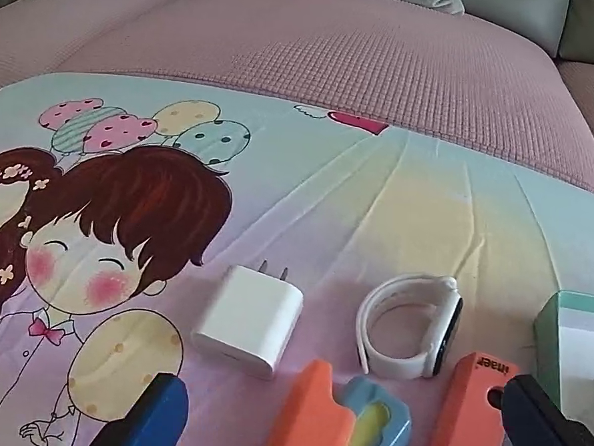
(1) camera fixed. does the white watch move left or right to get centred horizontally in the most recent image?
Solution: left
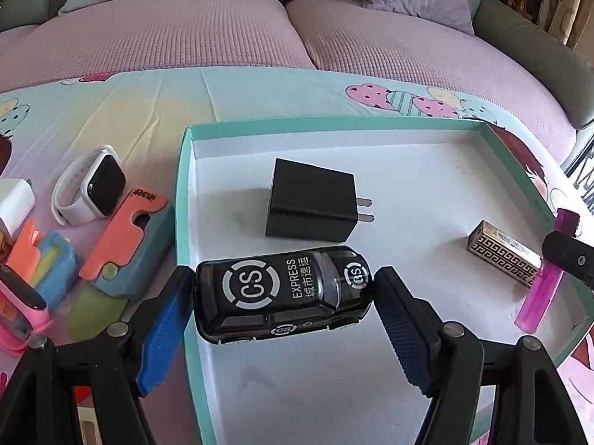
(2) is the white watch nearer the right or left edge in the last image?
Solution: left
